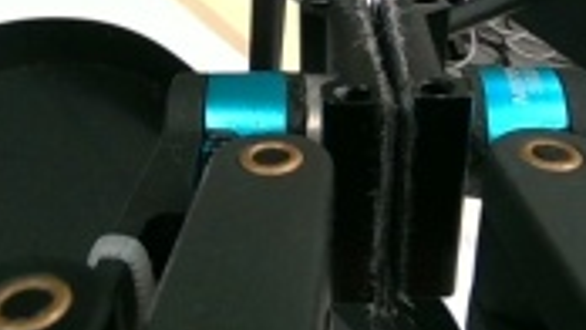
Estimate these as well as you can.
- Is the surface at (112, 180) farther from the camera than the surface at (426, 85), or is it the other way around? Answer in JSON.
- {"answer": "surface at (112, 180)"}
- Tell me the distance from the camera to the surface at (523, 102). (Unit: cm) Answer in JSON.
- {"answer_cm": 9.1}
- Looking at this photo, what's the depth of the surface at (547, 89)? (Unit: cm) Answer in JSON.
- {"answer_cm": 9.2}
